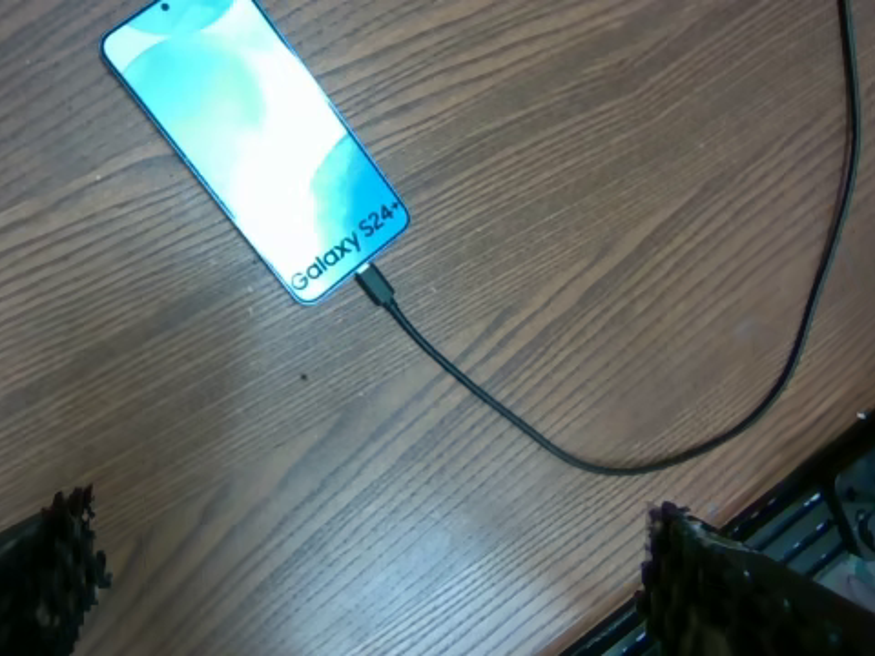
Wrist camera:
Measured from the camera, the phone near (x=203, y=61) is 28.2 cm away.
Seen from the wrist camera, the phone near (x=203, y=61) sits off the gripper axis vertically, at 6.3 cm up.
The lateral shift required before the jaws line up with the phone near (x=203, y=61) is 8.3 cm left.
